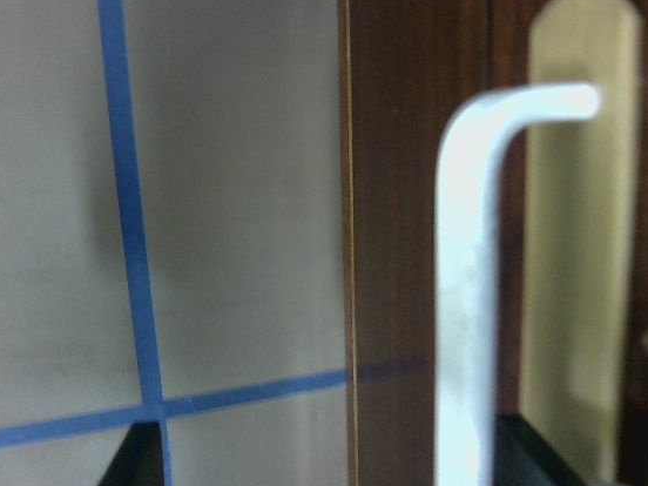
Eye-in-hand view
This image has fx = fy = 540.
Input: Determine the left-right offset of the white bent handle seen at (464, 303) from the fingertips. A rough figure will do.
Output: Right: 3 centimeters.
